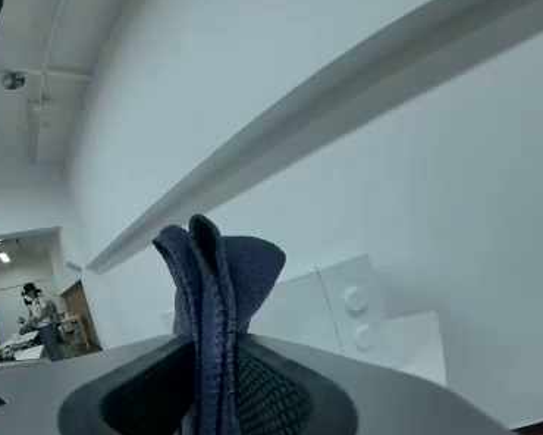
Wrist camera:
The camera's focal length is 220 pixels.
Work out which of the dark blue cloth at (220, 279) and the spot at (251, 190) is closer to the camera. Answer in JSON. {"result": "dark blue cloth at (220, 279)"}
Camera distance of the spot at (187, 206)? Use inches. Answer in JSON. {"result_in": 46.1}
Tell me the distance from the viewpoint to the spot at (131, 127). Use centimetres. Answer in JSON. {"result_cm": 112.9}
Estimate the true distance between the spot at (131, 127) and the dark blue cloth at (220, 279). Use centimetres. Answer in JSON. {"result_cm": 144.8}
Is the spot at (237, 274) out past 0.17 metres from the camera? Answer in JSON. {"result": false}
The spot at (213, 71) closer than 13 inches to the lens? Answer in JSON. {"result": false}
